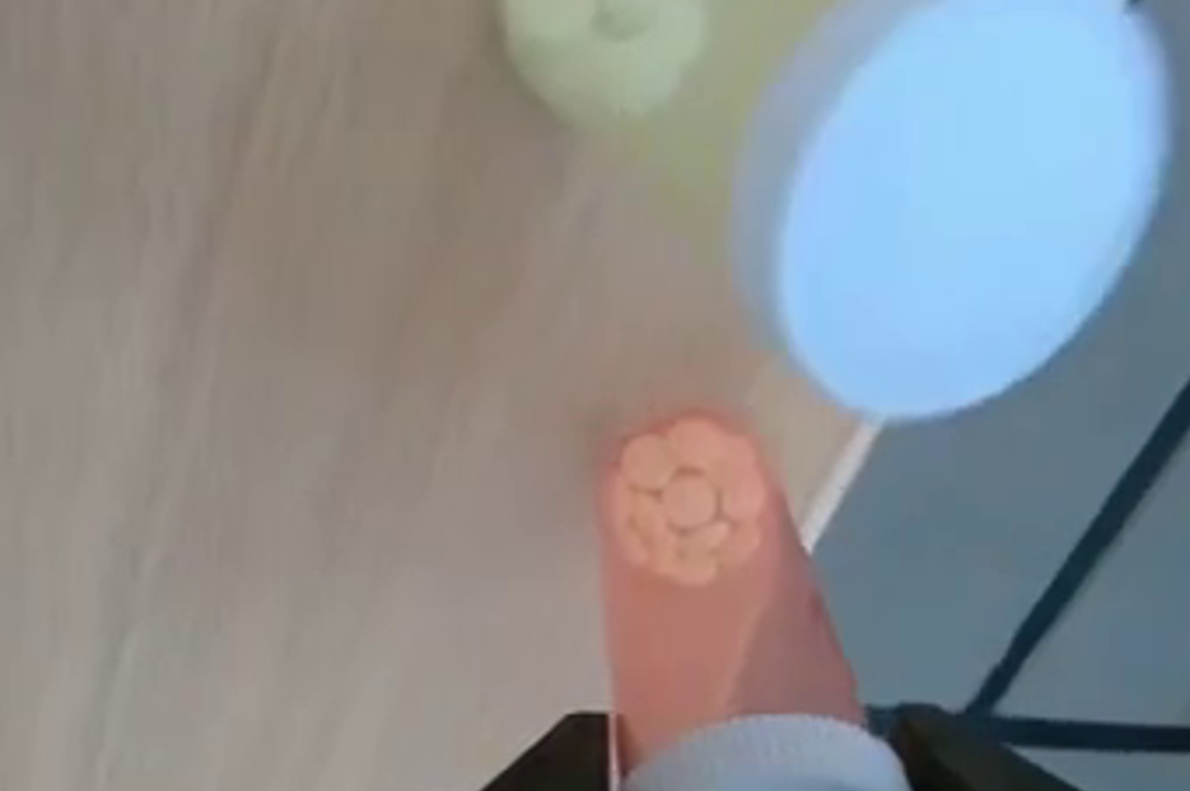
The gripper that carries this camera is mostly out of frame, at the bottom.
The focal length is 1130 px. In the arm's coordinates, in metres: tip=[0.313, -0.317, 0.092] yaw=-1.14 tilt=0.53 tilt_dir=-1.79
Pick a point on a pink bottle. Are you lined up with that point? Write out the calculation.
Pink bottle: at (715, 631)
Spot straight below the gripper: (742, 757)
Error right in the picture ≈ 0.000 m
Error up in the picture ≈ 0.013 m
Picture right, in the arm's axes = (cos(yaw), sin(yaw)) = (cos(-1.14), sin(-1.14)) = (0.418, -0.909)
Picture up, in the arm's axes = (-sin(yaw), cos(yaw)) = (0.909, 0.418)
Move = error right × picture right + error up × picture up = 0.000 × (0.418, -0.909) + 0.013 × (0.909, 0.418) = (0.012, 0.005) m
Goal = tip + move = (0.313, -0.317) + (0.012, 0.005) = (0.325, -0.312) m
Length of the move = √(0.012² + 0.005²) = 0.013 m
Lined up (within 0.02 m)? 0.013 < 0.02, so yes
